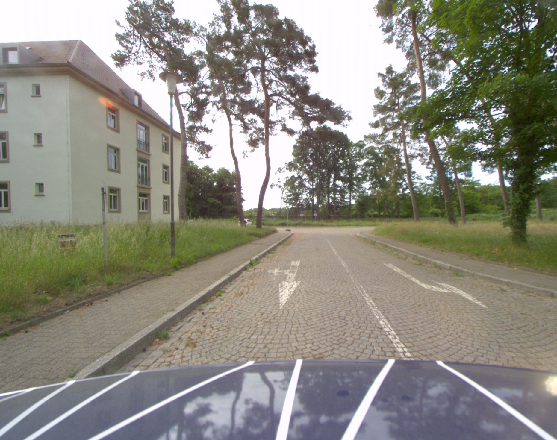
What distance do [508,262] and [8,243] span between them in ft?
39.8

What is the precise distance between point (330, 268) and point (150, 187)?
85.7 feet

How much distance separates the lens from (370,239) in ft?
60.6

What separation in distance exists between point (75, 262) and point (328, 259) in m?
7.83

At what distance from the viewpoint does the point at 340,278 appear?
23.6ft

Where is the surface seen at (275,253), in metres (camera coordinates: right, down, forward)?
(-0.04, 1.59, 13.11)

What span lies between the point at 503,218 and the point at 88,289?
436 inches

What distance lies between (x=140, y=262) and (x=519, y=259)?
10.9 meters

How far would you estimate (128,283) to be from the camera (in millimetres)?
6169

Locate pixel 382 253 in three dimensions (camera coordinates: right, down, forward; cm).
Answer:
(491, 158, 1234)

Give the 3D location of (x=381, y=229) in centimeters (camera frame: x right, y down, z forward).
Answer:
(888, 84, 2246)

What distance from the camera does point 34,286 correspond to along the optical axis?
495 cm

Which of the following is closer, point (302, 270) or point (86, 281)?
point (86, 281)

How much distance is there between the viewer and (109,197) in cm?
2399

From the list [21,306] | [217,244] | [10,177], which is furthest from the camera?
[10,177]

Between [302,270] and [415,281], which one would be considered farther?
[302,270]

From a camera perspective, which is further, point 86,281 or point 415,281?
point 415,281

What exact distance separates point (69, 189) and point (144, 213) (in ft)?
27.6

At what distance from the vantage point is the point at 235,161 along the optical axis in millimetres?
31534

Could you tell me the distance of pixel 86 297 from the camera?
5.12 m

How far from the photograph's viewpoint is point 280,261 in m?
10.3

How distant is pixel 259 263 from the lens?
10.1 meters

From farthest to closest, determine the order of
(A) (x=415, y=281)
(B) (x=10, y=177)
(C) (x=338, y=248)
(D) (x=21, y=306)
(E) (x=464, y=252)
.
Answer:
(B) (x=10, y=177)
(C) (x=338, y=248)
(E) (x=464, y=252)
(A) (x=415, y=281)
(D) (x=21, y=306)
